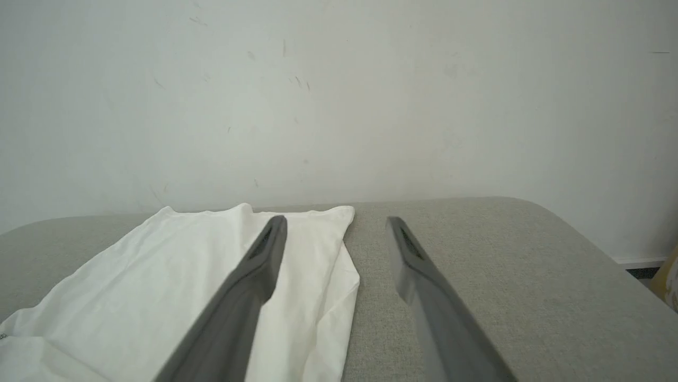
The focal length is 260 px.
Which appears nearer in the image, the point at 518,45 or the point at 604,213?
the point at 518,45

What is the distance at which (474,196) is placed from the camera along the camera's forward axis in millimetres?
591

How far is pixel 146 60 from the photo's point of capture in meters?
0.486

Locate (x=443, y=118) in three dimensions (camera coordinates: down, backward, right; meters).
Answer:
(-0.138, -0.513, 0.211)

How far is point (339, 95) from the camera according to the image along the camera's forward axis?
0.501m

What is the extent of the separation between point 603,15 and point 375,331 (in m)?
0.623

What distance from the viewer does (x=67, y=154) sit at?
0.590 m

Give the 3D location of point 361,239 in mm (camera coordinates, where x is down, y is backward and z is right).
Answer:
(70, -361, 34)

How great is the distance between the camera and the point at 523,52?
1.475 feet

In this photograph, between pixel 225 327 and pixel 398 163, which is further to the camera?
pixel 398 163

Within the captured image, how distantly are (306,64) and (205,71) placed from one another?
19.3 cm

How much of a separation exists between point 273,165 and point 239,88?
0.169 metres

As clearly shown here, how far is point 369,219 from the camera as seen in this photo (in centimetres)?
40.8

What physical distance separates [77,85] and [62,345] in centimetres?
53.1

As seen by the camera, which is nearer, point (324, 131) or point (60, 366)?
point (60, 366)

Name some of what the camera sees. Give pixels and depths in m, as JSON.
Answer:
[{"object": "garment", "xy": [158, 281], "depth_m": 0.303}]

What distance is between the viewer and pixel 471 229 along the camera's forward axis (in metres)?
0.376

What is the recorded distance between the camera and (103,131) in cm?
55.9
